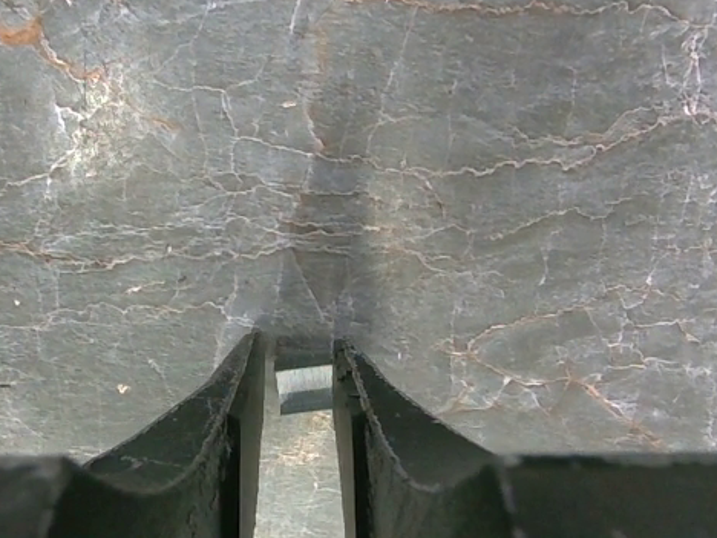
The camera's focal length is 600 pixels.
1. Work out how far the spot at pixel (317, 359) is from the camera's viewpoint. Report lengths in mm. No need to be exact.
154 mm
2. How much distance lies between the spot at pixel (491, 275) and the spot at pixel (317, 359), point to point (mm)? No need to be exact.
49 mm
3. How far away does the spot at pixel (255, 101) sit from the point where this was shot (mm)? No need to be exact.
135 mm
4. What's the camera depth reading for the spot at pixel (622, 284) (mm)? No need to be exact.
158 mm
5. does the camera sit more than 80 mm from the spot at pixel (305, 189)
Yes
